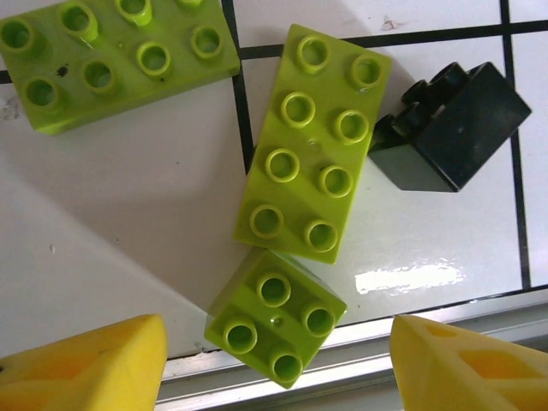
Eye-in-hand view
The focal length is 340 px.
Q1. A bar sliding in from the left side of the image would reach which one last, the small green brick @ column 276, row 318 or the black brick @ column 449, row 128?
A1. the black brick

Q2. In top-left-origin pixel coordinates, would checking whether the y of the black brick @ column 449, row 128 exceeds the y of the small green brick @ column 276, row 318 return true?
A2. no

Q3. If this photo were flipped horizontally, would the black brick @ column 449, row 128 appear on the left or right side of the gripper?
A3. left

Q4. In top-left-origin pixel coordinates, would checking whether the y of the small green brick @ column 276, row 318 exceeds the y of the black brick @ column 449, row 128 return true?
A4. yes

